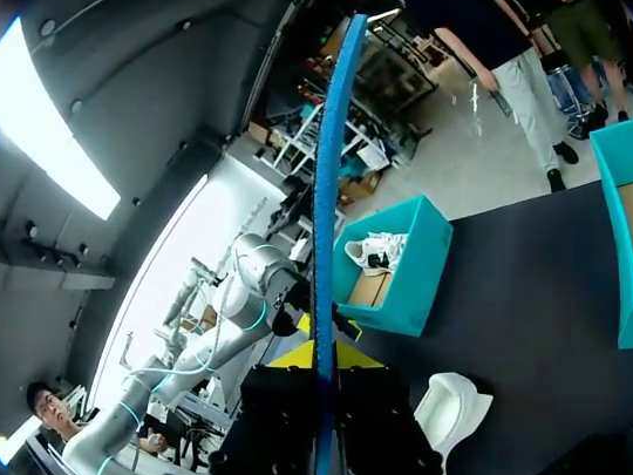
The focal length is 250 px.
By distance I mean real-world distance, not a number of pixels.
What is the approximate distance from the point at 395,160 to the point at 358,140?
0.609 metres

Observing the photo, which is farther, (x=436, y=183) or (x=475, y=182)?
(x=436, y=183)

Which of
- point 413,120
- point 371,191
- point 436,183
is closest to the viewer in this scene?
point 436,183

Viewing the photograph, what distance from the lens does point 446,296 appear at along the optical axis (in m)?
0.475

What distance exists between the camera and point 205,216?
4.322 metres

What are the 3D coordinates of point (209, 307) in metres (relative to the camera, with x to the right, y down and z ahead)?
(-1.922, 1.226, 3.970)

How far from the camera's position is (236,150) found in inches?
188.25

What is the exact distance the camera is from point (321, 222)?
0.256 ft

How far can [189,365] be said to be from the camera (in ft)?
1.756

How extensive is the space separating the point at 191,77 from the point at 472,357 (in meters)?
4.291

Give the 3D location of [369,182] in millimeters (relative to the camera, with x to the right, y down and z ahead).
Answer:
(786, -825, 3546)

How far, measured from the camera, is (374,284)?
0.734m

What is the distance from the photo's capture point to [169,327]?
1244 mm

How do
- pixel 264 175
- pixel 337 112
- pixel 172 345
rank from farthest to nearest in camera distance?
pixel 264 175 → pixel 172 345 → pixel 337 112

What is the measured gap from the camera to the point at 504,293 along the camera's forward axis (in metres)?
0.348

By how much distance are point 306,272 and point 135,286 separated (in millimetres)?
4000

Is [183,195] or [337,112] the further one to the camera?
[183,195]

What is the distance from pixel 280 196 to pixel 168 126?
2.594 m

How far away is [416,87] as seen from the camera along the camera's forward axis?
4.060 m

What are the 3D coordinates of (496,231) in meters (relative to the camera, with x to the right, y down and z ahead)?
(0.399, -0.019, 0.443)

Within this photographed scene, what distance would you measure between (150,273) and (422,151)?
485.4 cm

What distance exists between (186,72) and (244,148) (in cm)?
231.7

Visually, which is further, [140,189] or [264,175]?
[264,175]
